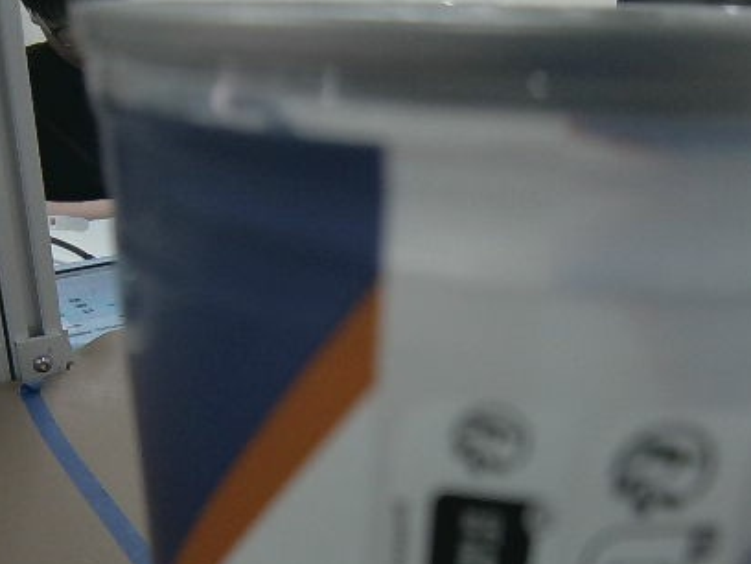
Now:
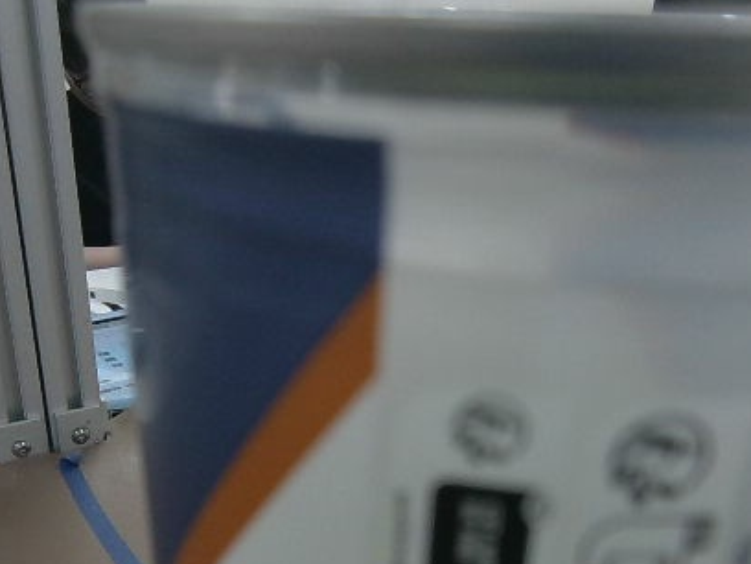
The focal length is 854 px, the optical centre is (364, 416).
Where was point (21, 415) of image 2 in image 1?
out of view
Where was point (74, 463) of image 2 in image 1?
[35, 389]
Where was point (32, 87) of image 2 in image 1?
out of view
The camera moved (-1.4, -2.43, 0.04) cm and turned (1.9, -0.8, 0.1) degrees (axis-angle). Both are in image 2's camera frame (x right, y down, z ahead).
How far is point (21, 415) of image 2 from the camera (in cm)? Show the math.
Same point in image 1: out of view, so can't triangulate
Depth ~ 47.4 cm
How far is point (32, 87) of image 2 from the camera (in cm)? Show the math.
Same point in image 1: out of view, so can't triangulate
Depth ~ 41.5 cm
